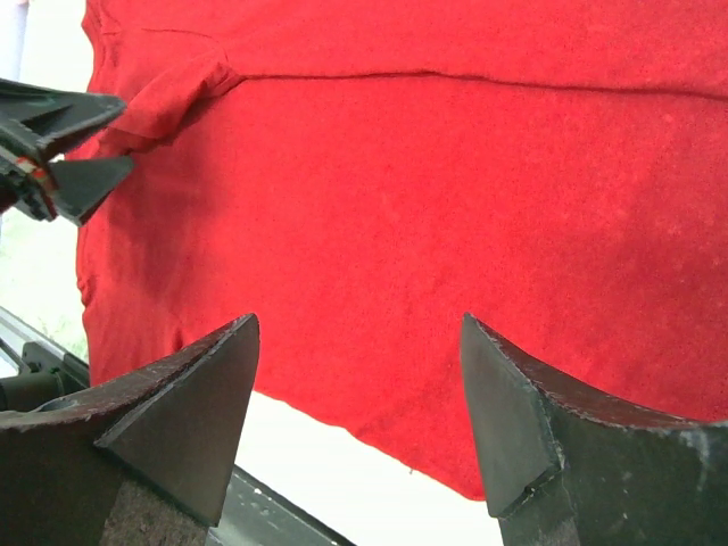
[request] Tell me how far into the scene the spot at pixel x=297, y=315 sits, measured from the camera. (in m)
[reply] 0.34 meters
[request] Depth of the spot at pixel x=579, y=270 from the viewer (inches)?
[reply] 10 inches
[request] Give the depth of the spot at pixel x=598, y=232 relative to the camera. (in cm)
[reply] 24 centimeters
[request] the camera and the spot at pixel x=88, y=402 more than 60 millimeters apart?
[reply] yes
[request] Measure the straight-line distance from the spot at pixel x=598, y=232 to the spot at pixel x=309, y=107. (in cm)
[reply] 22 centimeters
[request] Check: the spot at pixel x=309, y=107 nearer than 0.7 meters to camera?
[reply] yes
